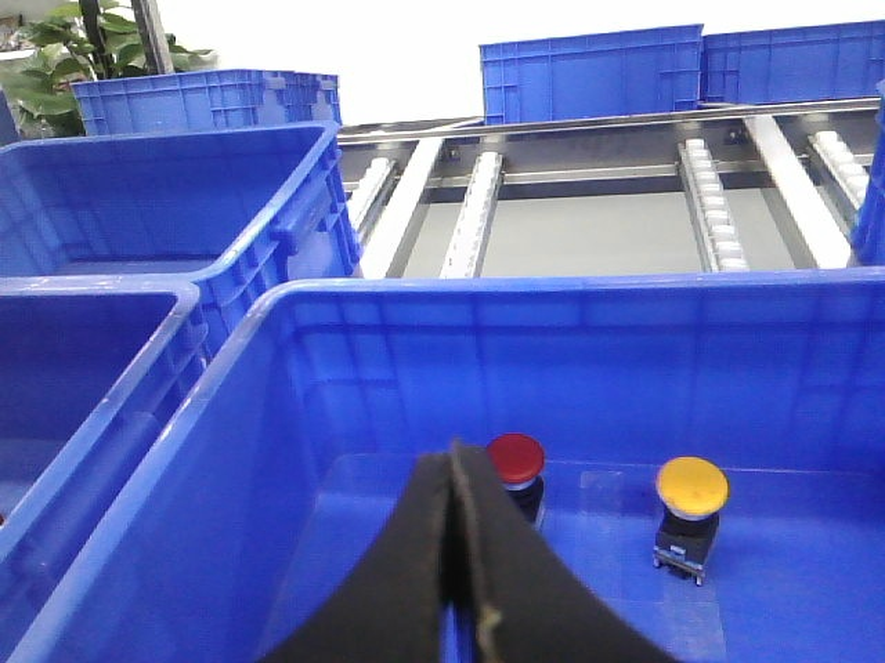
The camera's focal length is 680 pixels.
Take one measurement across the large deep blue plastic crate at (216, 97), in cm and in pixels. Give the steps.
True size: about 68.9 cm
Opposite edges: (80, 106), (337, 94)
Size in the image = sqrt((337 - 80)^2 + (106 - 94)^2) = 257 px
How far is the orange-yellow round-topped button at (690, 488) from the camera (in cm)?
41.7
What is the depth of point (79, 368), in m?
0.54
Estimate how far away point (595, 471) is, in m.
0.50
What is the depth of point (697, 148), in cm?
100.4
